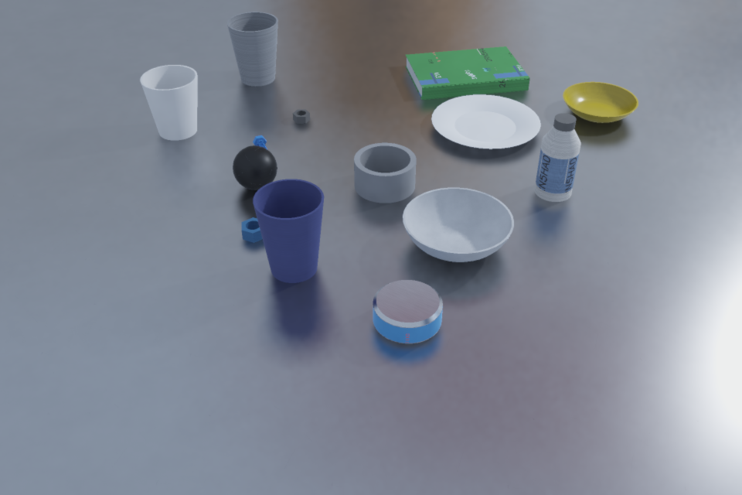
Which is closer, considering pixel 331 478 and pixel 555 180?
pixel 331 478

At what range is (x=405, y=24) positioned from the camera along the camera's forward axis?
1.699 meters

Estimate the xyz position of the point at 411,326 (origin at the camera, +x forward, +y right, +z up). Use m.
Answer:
(0.932, 0.048, -0.092)

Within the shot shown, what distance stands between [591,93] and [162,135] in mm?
756

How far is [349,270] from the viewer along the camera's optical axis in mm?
1062

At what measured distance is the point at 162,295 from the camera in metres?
1.022

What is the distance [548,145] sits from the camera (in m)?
1.139

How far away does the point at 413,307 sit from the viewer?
3.128ft

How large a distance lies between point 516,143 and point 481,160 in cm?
6.8

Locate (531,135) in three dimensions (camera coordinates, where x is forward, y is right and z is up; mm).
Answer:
(1307, 264, 184)

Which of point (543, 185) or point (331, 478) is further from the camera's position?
point (543, 185)

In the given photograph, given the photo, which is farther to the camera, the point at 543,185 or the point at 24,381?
the point at 543,185

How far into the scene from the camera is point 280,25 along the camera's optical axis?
5.566ft

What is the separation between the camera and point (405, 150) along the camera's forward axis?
1.208 meters

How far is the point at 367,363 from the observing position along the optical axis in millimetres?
929

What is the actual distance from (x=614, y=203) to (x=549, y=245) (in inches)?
5.94

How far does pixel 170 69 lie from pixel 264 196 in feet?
1.410

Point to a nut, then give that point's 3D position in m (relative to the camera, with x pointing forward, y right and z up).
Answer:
(251, 230), at (1.102, -0.166, 0.023)
